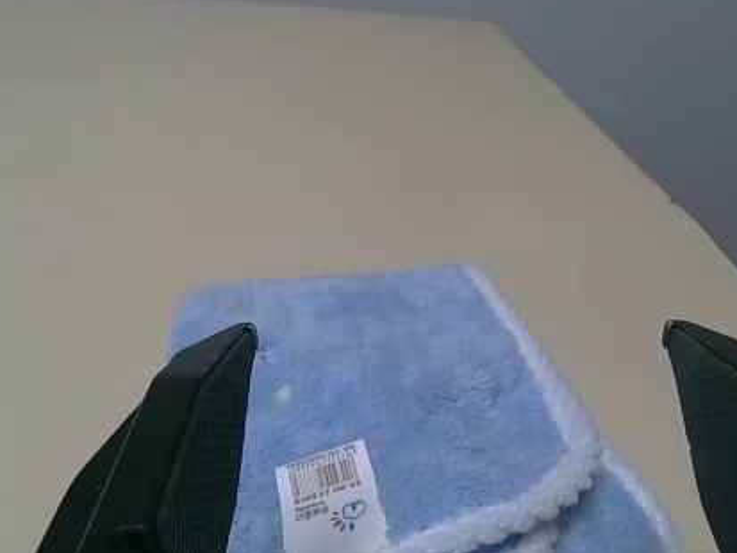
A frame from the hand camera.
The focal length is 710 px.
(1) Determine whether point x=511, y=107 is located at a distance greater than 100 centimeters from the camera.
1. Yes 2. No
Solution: 2.
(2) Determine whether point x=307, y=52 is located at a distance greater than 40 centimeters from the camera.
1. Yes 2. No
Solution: 1.
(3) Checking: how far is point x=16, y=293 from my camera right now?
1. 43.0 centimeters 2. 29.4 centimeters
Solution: 2.
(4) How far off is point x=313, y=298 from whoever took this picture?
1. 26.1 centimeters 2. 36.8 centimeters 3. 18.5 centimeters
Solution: 1.
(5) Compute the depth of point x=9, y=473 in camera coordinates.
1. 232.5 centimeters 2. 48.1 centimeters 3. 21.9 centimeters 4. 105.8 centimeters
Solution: 3.
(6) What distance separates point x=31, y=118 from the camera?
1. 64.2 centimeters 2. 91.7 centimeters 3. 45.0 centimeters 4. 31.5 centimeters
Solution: 3.
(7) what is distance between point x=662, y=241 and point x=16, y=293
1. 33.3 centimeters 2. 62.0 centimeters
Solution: 1.
